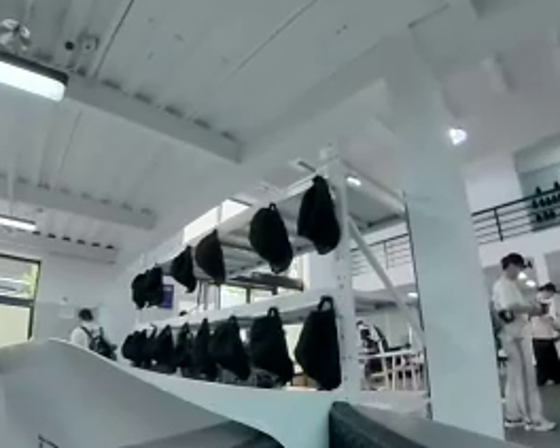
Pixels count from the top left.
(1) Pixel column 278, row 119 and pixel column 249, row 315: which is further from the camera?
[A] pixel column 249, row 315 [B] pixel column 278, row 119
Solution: B
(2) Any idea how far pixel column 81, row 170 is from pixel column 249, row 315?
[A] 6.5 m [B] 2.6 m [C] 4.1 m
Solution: B
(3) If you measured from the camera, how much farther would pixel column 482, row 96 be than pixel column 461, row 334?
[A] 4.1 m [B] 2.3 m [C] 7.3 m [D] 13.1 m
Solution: A
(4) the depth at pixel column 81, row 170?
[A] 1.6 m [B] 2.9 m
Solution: B
